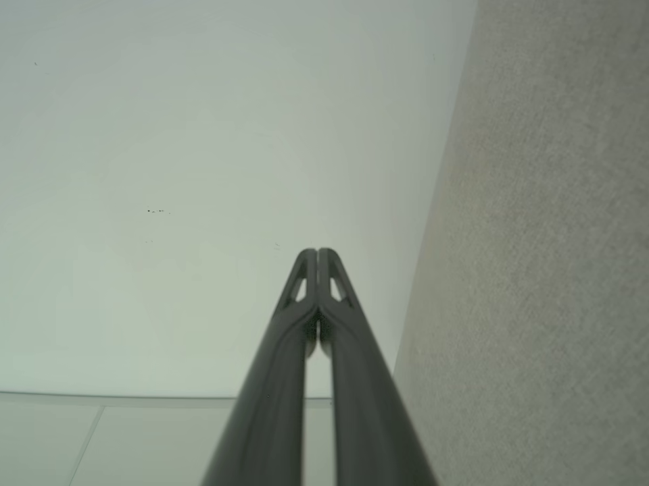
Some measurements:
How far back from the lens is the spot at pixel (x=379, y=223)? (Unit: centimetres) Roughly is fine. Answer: Somewhere near 70 cm.
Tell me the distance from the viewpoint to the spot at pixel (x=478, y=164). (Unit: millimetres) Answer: Depth: 273 mm.
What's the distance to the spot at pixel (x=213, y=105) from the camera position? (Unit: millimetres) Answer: I'd estimate 559 mm.
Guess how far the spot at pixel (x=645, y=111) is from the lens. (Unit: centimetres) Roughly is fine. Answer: Approximately 13 cm.
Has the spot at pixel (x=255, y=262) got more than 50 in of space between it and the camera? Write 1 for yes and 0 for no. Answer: 0
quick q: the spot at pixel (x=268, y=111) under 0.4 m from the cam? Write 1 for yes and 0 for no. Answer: 0
